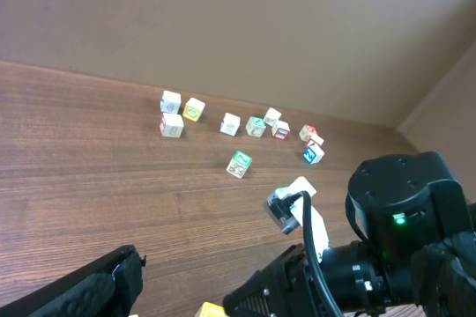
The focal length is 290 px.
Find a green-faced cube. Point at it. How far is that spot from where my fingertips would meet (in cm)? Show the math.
Where the fingertips would meet: pixel (278, 260), depth ~ 9.5 cm
Green-faced cube: pixel (240, 165), depth ~ 48.6 cm
Ahead = object depth - fingertip depth = 48.6 - 9.5 = 39.1 cm
Right of the fingertips ~ -6.8 cm
Down from the fingertips ~ -2.4 cm
Total distance = sqrt(ahead**2 + right**2 + down**2) = sqrt(39.1**2 + (-6.8)**2 + (-2.4)**2) = 39.8 cm
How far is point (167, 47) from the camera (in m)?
0.541
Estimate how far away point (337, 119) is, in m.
0.917
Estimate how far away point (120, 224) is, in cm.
33.8
